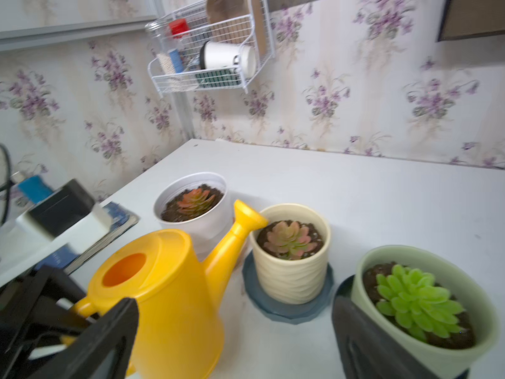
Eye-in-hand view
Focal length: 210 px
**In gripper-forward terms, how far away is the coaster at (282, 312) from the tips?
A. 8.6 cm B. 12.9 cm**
B.

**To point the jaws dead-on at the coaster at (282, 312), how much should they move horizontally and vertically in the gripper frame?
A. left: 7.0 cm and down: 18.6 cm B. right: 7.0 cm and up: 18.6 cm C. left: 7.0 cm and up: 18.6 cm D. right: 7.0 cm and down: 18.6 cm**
D.

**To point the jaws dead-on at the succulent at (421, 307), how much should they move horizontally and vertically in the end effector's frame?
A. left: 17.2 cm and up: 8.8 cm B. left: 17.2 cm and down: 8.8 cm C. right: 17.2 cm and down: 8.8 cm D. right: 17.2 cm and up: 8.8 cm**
C.

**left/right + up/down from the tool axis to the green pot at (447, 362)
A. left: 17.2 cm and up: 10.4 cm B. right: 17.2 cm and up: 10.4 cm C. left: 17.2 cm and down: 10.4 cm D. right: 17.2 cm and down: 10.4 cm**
D.

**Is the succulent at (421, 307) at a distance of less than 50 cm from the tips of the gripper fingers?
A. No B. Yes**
B.

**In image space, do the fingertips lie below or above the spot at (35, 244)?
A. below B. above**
A.

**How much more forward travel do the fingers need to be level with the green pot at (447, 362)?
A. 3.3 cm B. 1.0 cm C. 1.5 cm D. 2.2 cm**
A.

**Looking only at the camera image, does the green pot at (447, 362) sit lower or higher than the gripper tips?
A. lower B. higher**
A.

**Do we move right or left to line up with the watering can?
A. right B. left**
B.

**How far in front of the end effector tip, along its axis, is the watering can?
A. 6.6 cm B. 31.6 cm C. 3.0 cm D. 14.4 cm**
A.

